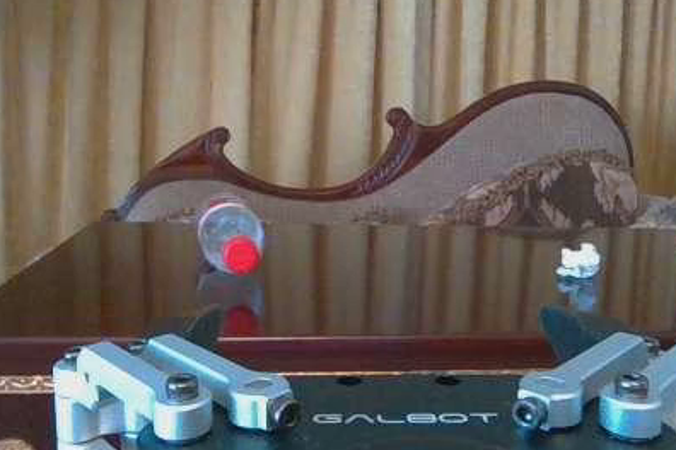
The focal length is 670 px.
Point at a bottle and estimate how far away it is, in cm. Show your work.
Pixel: (231, 230)
Edges: (198, 235), (263, 235)
Apparent size = 263 - 198 = 65 px
Physical size ≈ 6.3 cm
Depth = focal length · physical size / apparent size = 670 · 6.3 / 65 = 64.9 cm
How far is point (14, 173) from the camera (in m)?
2.463
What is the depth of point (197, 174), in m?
2.027
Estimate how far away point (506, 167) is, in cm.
208.2
